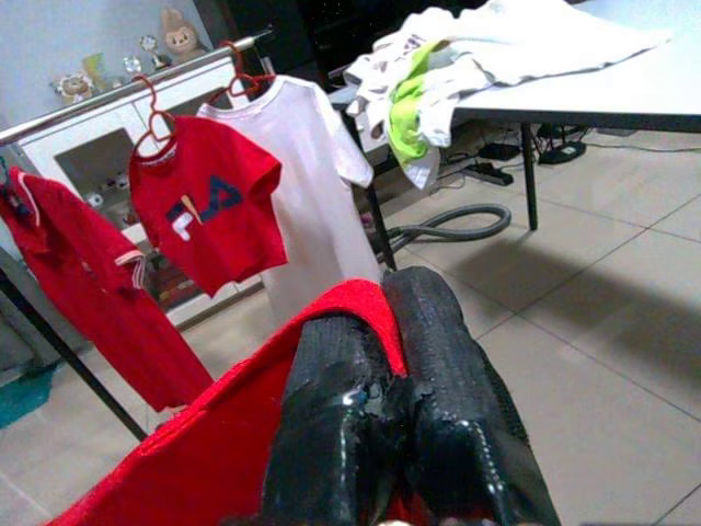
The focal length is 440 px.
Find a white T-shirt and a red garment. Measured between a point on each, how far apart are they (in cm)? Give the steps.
White T-shirt: at (290, 121), depth ≈ 94.0 cm
Red garment: at (200, 194), depth ≈ 91.5 cm
Difference across the image ≈ 24.4 cm
Depth difference = 94.0 - 91.5 = 2.5 cm
Straight-line distance = √(difference across the image² + depth difference²) = √(24.4² + 2.5²) = 24.5 cm
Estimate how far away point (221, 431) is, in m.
0.094
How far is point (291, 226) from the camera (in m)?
1.050
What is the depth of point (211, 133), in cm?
85.0
